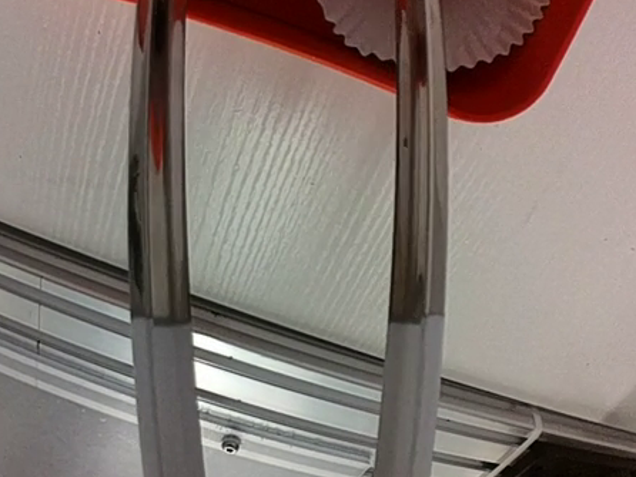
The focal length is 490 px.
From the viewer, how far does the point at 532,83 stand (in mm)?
118

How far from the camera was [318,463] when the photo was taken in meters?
0.275

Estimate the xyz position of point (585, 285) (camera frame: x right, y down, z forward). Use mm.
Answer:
(135, 22, 221)

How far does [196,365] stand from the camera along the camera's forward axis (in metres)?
0.236

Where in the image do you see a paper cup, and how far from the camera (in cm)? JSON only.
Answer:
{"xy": [506, 4], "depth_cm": 13.9}

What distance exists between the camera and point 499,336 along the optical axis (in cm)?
23.8

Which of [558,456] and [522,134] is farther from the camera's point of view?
[558,456]

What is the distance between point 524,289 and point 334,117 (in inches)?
4.86

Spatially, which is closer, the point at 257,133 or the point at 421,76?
the point at 421,76

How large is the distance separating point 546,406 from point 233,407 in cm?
19.0

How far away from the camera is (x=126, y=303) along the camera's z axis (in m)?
0.220

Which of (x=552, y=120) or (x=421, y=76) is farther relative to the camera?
(x=552, y=120)

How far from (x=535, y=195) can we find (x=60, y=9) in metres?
0.207

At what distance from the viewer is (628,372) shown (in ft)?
0.840

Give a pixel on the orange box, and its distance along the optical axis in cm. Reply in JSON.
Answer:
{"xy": [514, 90], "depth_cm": 12.4}

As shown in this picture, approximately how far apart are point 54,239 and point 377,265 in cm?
15.2

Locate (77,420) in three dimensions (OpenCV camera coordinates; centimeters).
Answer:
(-15.0, 11.4, 26.6)

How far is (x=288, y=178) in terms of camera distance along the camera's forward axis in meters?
0.195

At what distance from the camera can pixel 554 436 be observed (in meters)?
0.270
